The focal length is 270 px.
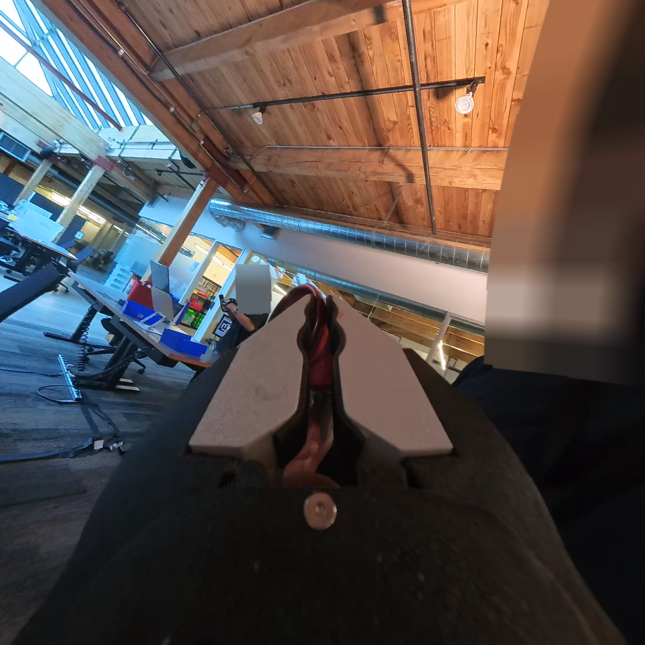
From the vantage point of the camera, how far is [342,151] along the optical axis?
3.080 metres

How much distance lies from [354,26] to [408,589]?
2.549 m

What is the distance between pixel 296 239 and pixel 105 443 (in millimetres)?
3842

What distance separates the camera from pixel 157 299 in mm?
2302

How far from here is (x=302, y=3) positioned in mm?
1975

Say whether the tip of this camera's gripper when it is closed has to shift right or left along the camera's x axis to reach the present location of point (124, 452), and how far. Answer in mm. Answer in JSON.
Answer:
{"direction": "left", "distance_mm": 1365}

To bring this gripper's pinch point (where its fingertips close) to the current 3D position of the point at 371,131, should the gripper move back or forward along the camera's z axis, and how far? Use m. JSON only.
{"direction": "forward", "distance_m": 2.570}

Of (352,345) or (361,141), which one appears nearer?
(352,345)

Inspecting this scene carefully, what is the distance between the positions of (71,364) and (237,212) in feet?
9.571

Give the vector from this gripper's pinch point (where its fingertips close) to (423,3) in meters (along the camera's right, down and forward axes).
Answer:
(0.543, -1.698, 1.302)

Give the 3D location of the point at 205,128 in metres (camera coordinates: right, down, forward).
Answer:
(-1.652, -2.729, 3.807)

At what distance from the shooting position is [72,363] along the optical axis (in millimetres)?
2723

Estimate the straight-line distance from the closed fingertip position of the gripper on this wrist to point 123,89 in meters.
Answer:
4.517

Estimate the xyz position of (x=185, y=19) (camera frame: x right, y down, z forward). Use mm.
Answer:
(-1294, -2866, 2563)

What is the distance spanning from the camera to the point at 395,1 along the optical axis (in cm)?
151.5

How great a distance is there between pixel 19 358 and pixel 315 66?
3633 mm

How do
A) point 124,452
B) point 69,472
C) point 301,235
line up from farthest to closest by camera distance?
1. point 301,235
2. point 124,452
3. point 69,472

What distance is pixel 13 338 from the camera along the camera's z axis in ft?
8.661

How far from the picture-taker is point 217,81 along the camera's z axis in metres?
3.085

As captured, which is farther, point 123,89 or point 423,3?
point 123,89

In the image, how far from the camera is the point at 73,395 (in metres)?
2.185

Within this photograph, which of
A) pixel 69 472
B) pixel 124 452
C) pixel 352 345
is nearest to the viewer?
pixel 352 345

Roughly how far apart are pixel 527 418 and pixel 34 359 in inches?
140.62

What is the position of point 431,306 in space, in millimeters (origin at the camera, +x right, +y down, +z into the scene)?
(1376, -198, 3427)

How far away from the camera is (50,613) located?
4.2 centimetres

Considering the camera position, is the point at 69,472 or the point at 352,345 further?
the point at 69,472

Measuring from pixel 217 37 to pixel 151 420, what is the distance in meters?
3.579
